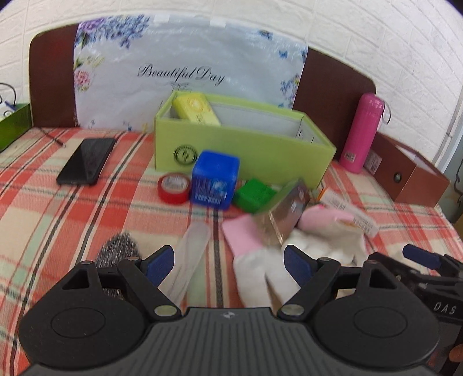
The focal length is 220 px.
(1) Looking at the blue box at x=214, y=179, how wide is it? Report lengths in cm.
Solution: 5cm
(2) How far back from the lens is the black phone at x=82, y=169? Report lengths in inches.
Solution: 11in
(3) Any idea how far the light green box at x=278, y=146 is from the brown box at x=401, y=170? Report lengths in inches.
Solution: 13in
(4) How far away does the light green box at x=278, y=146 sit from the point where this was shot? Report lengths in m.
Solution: 0.30m
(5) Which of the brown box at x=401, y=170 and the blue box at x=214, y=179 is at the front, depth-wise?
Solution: The blue box
